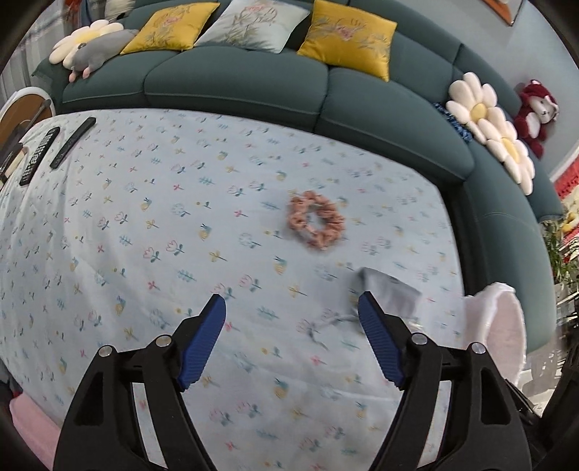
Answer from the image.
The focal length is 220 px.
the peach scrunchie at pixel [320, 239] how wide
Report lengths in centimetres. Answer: Around 8.1 cm
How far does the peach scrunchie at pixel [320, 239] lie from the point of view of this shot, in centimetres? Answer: Around 26.9 cm
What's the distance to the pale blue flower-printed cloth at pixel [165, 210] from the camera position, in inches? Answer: Around 10.0 in
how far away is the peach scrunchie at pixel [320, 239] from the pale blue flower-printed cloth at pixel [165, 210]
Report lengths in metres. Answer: Around 0.202 m
